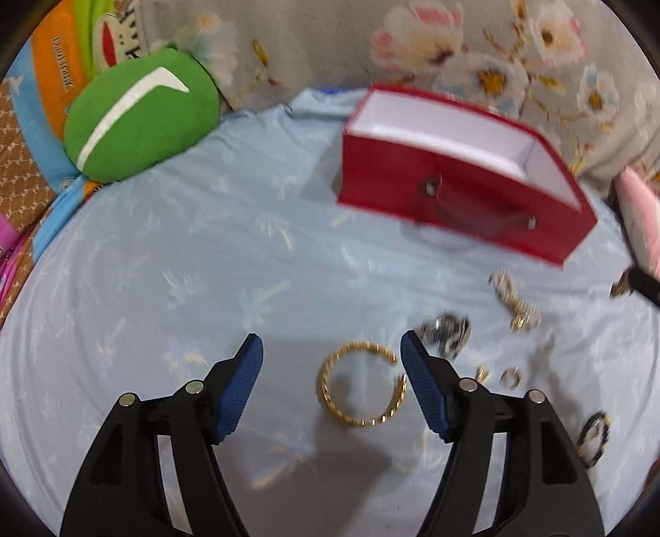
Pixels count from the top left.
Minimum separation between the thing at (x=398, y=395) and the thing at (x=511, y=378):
8.1 cm
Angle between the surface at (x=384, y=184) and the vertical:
2°
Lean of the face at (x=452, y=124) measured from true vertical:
19°
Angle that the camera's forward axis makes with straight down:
40°
